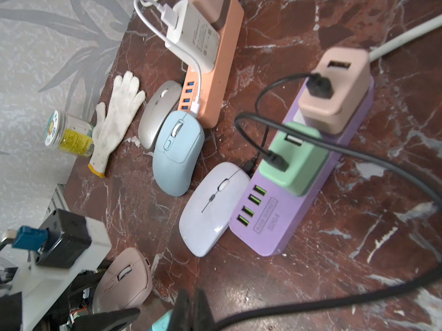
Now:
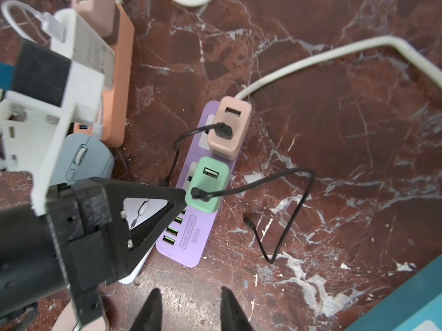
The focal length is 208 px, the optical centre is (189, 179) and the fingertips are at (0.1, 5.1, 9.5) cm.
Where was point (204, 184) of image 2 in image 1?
[282, 151]
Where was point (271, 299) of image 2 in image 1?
out of view
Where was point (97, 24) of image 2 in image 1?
[206, 10]
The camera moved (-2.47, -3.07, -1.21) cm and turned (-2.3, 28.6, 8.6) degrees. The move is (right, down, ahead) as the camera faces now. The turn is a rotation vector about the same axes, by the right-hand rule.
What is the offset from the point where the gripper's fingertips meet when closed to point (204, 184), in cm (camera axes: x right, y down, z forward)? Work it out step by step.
Same point in image 1: (282, 151)
Lens distortion: small
With the camera's turn undone = (282, 151) rotated by (2.3, -28.6, -8.6) degrees = (168, 140)
Shift in y = 140 - 184 = -44 px
Pixels from centre = 140 - 179 = -39 px
Depth = (focal length * move down - pixels from centre * move ahead) / shift = (208 * (-3.07) - (-39) * (-1.21)) / (-44) = (-638.56 - 47.19) / (-44) = -685.75 / (-44) = 15.6 cm
Right of the camera = (x - centre x) * depth / focal length = (204 - 189) * 15.6 / 208 = 1.1 cm
Down from the camera = (y - centre y) * depth / focal length = (184 - 179) * 15.6 / 208 = 0.4 cm
Offset = (right, down, depth) - fingertips = (1.1, 0.4, 15.6) - (0.1, 5.1, 9.5) = (1.0, -4.7, 6.1) cm
Between the fingers? no
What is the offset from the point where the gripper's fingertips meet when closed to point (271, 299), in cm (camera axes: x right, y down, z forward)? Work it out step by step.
Same point in image 1: out of view, so can't triangulate
Depth by eye ≈ 21.8 cm
Right of the camera ≈ 8.6 cm
Down from the camera ≈ 11.8 cm
Offset = (right, down, depth) - fingertips = (8.6, 11.8, 21.8) - (0.1, 5.1, 9.5) = (8.5, 6.7, 12.3) cm
Between the fingers? no
